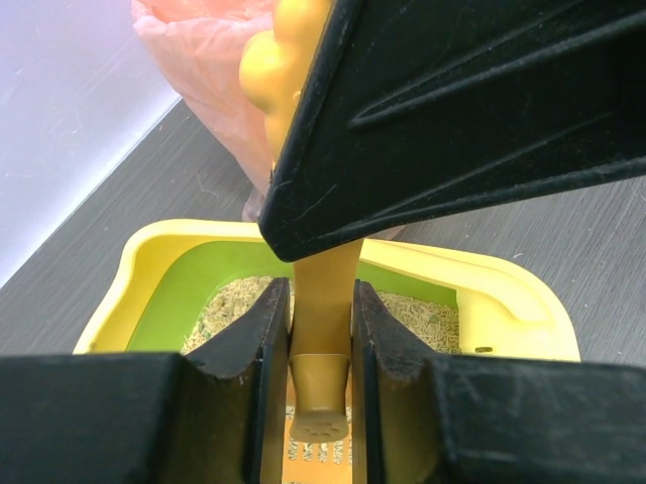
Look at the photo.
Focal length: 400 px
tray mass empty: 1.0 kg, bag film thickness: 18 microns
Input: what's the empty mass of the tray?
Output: The empty tray has a mass of 1.0 kg.
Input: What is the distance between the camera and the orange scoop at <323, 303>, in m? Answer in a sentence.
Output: Looking through the camera, the orange scoop at <323, 303> is about 0.11 meters away.
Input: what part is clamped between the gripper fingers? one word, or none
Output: Handle
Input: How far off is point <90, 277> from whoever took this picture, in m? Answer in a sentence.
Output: From the viewpoint of this photo, point <90, 277> is 0.50 meters away.
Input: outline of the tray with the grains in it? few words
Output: Rectangular with rounded corners
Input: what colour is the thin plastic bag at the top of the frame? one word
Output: Pink
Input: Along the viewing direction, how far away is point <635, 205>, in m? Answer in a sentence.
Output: Along the camera's viewing axis, point <635, 205> is 0.37 meters out.
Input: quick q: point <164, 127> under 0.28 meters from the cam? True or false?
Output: False
